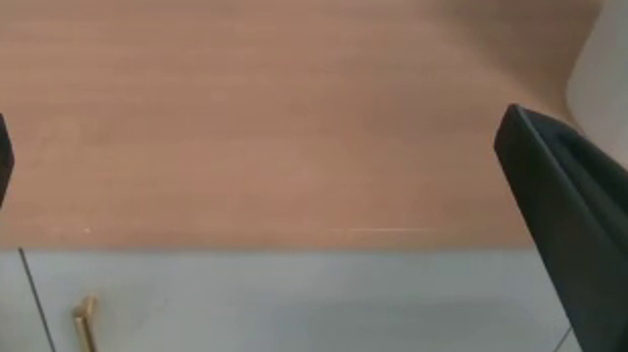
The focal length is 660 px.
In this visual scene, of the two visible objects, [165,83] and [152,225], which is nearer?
[152,225]

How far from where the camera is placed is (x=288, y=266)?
0.386 m

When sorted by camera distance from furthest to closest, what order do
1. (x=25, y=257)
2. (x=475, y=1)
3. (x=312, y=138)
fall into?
(x=475, y=1) > (x=312, y=138) > (x=25, y=257)

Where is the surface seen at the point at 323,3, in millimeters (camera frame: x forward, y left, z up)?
(564, -5, 148)

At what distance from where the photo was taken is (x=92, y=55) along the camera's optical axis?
1.576ft

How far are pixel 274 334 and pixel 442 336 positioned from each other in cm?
12.2

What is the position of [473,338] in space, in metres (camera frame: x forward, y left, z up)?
(0.500, -0.111, -0.117)

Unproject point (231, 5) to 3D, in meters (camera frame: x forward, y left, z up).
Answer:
(0.549, 0.071, 0.146)

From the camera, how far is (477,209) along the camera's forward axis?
40.8 cm

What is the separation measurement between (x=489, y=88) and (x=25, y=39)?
0.354m

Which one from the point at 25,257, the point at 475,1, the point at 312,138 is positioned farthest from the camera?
the point at 475,1

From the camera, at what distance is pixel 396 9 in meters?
0.565

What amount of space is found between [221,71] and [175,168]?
106 millimetres

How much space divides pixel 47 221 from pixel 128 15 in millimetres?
229

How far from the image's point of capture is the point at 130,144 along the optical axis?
41.6 cm

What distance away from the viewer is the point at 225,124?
440mm

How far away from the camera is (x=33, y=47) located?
482 millimetres

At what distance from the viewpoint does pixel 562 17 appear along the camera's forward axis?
578mm

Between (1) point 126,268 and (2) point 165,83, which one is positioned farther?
(2) point 165,83

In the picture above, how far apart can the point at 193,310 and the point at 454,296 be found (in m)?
0.168

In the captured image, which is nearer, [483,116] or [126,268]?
[126,268]

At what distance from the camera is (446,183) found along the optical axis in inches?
16.56

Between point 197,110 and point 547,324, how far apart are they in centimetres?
29.0
